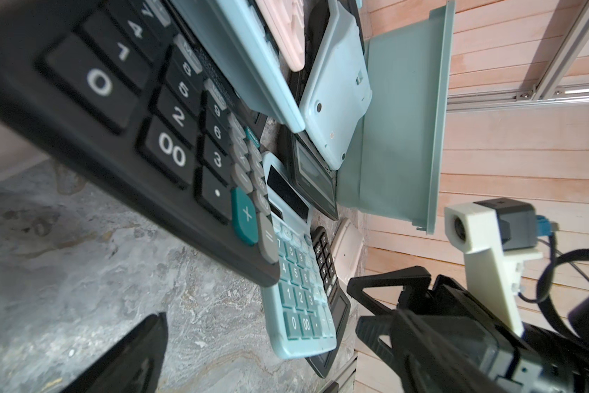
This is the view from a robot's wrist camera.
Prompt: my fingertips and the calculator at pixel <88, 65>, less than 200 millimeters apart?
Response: Yes.

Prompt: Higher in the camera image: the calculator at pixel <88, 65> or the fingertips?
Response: The calculator at pixel <88, 65>.

